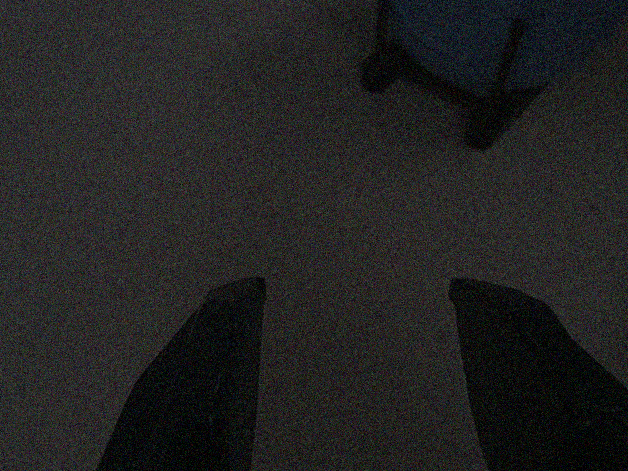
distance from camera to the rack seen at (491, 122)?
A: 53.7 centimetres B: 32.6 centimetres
B
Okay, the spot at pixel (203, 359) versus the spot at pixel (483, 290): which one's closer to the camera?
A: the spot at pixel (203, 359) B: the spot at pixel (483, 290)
A
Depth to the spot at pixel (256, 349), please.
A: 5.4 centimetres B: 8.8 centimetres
B
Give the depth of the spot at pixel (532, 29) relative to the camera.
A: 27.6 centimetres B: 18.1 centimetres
A
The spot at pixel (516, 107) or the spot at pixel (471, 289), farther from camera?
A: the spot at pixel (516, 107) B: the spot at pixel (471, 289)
A
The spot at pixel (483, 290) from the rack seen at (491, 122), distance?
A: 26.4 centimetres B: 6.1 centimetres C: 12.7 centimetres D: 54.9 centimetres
A
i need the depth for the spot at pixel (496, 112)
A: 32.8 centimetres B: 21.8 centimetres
A
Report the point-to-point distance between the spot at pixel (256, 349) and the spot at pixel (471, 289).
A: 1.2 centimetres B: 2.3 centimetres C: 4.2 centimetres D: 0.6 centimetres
C
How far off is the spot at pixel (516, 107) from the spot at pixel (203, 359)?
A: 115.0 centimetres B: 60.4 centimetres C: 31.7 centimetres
C
